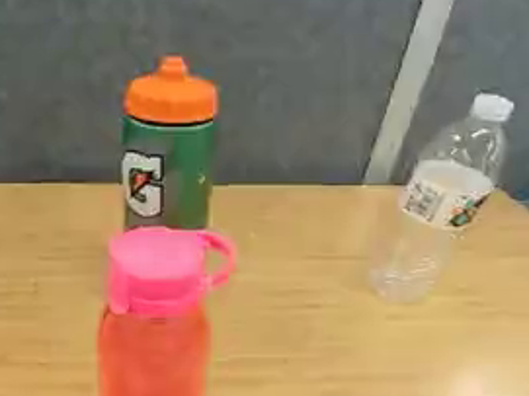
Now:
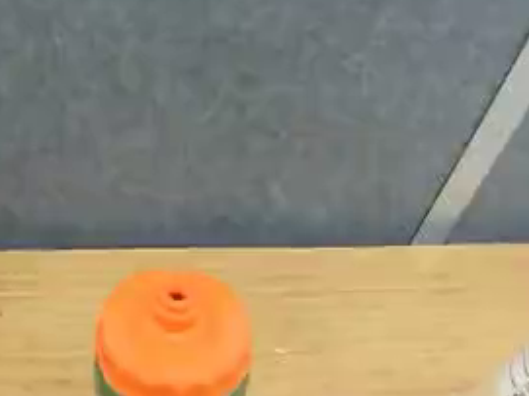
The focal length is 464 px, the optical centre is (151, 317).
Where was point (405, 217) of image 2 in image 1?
[351, 165]
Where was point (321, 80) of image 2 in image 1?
[274, 46]
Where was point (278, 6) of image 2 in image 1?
out of view
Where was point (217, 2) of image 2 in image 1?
out of view
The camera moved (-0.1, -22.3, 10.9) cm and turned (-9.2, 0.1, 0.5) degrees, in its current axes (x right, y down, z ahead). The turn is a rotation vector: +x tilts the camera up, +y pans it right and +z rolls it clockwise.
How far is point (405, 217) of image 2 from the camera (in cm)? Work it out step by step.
Match in image 1: (351, 165)
Lens distortion: small
Corrected for the turn = (351, 165) rotated by (9.2, -0.1, -0.5) degrees = (362, 75)
Parallax in y = 75 - 217 = -142 px
Pixels from centre = 75 - 317 = -242 px
Depth = (focal length × move down - pixels from centre × move ahead) / parallax = (464 × (-22.3) - (-242) × 10.9) / (-142) = (-10347.2 - (-2637.8)) / (-142) = -7709.4 / (-142) = 54.3 cm
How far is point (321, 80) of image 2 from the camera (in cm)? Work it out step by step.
Match in image 1: (274, 46)
Lens distortion: small
Corrected for the turn = (274, 46) rotated by (9.2, -0.1, -0.5) degrees = (285, -66)
Parallax in y = -66 - 80 = -146 px
Pixels from centre = -66 - 317 = -383 px
Depth = (focal length × move down - pixels from centre × move ahead) / parallax = (464 × (-22.3) - (-383) × 10.9) / (-146) = (-10347.2 - (-4174.7)) / (-146) = -6172.5 / (-146) = 42.3 cm
